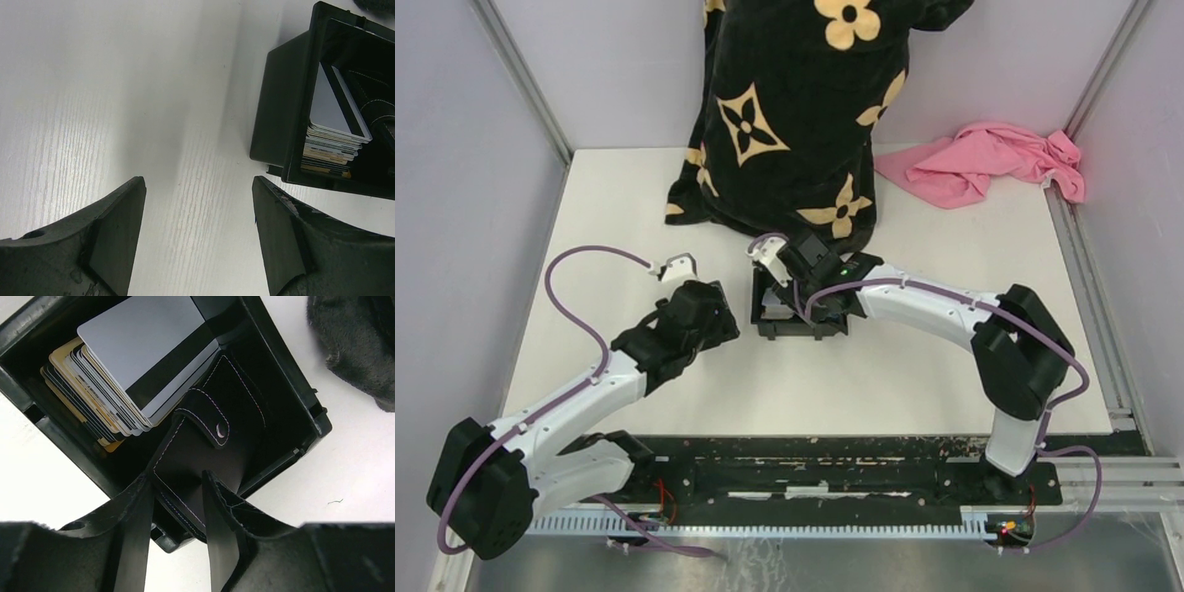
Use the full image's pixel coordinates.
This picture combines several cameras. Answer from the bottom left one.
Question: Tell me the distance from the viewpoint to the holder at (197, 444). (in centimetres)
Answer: Depth: 15.1 centimetres.

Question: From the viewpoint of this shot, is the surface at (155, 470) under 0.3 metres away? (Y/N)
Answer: Y.

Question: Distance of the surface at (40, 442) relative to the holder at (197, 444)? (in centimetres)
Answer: That's roughly 12.6 centimetres.

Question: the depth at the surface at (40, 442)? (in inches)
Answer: The depth is 7.6 inches.

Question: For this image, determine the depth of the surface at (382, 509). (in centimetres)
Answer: The camera is 29.9 centimetres from the surface at (382, 509).

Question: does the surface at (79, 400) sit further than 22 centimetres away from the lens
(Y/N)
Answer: N.

